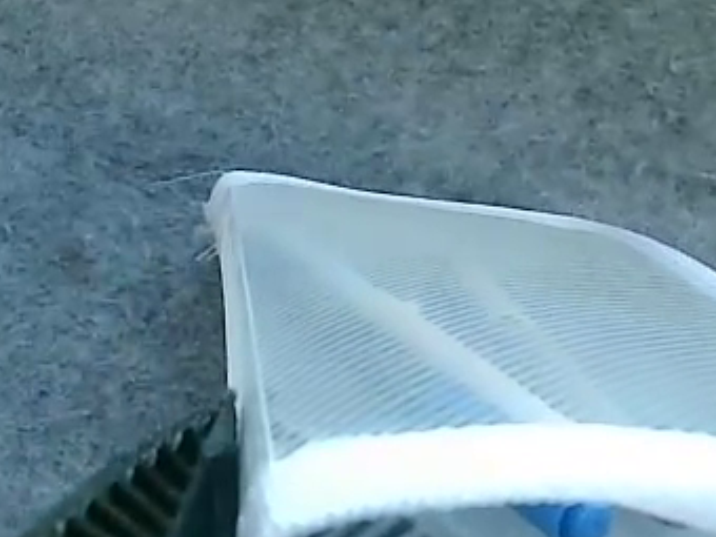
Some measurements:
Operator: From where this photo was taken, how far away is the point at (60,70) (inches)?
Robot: 12.8 inches
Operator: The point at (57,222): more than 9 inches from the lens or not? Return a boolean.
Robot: True
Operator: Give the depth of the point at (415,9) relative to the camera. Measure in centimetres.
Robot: 34.8 centimetres
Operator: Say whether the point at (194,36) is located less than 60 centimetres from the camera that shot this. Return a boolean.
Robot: True
